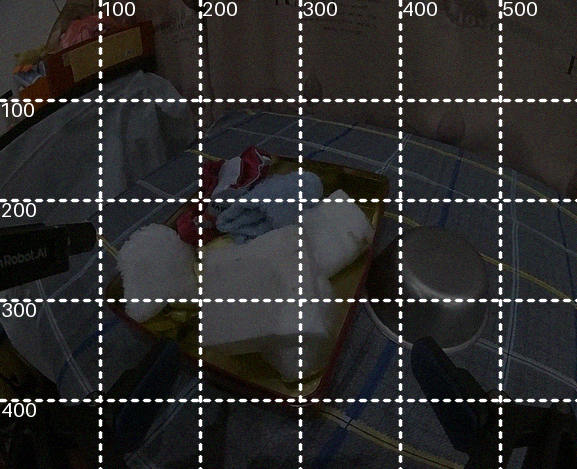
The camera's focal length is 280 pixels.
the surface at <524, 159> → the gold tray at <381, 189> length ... 13.4 inches
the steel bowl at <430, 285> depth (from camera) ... 7.0 inches
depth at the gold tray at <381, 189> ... 10.6 inches
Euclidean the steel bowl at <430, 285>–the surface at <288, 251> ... 4.2 inches
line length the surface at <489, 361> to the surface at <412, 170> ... 11.2 inches
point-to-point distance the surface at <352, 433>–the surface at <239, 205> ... 6.8 inches
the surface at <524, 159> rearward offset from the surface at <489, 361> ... 7.0 inches
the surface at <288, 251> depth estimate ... 6.3 inches
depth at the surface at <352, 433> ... 5.4 inches
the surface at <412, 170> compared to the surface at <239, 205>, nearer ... The surface at <239, 205>
